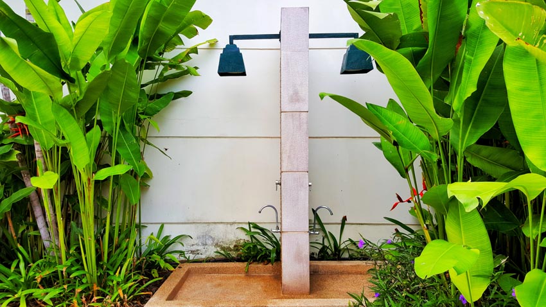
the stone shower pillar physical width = 0.24m
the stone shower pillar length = 2.52m
